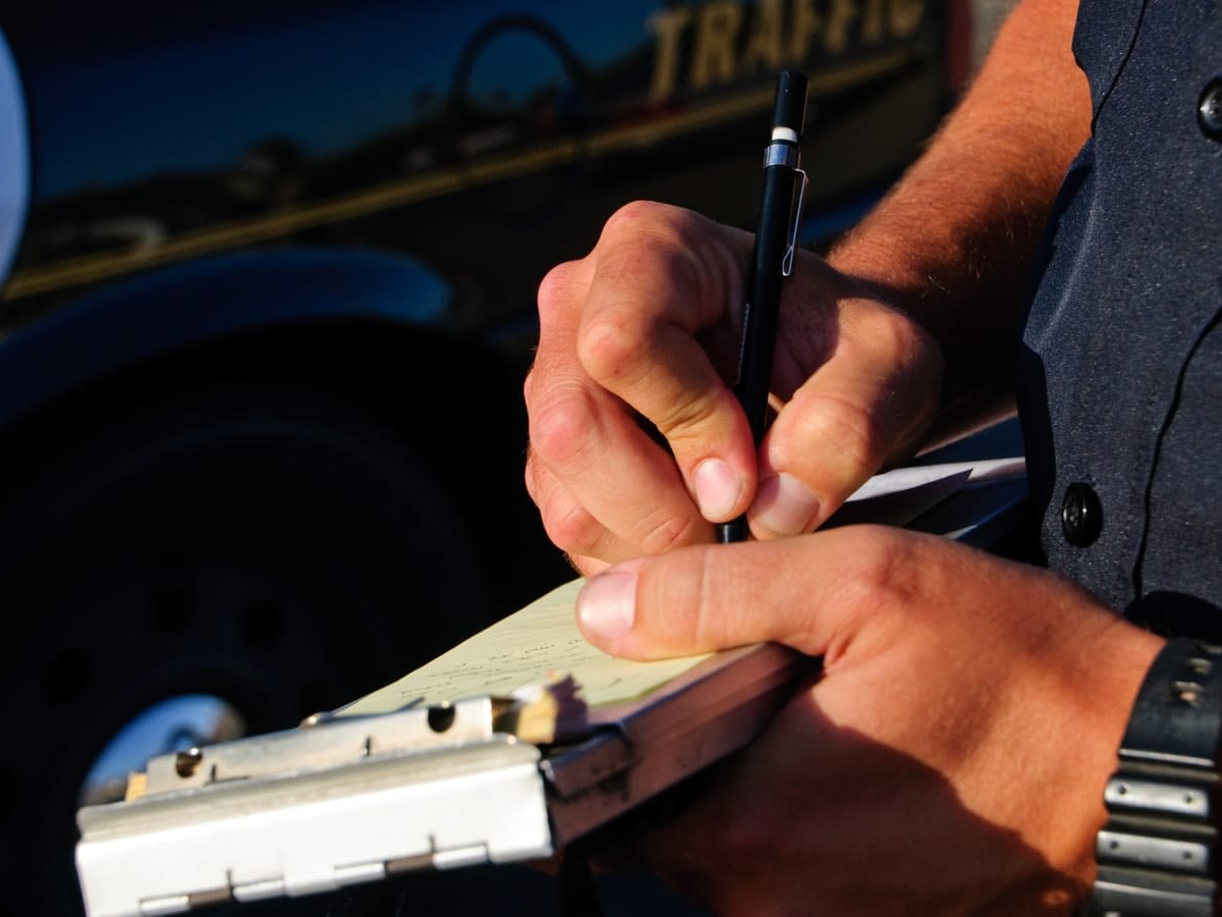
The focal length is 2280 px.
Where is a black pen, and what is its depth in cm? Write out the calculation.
Location: (770, 263)
Opposite edges: (734, 540), (793, 70)
Apparent size = sqrt((793 - 734)^2 + (540 - 70)^2) = 474 px
Physical size ≈ 13.1 cm
Distance from the camera = focal length * physical size / apparent size = 2280 * 13.1 / 474 = 63.0 cm
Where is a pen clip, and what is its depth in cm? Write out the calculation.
Location: (794, 224)
Opposite edges: (785, 276), (804, 171)
Apparent size = sqrt((804 - 785)^2 + (276 - 171)^2) = 107 px
Physical size ≈ 3.0 cm
Distance from the camera = focal length * physical size / apparent size = 2280 * 3.0 / 107 = 63.9 cm
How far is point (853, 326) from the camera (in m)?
0.643
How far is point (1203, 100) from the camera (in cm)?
60.2
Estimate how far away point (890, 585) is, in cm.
53.3
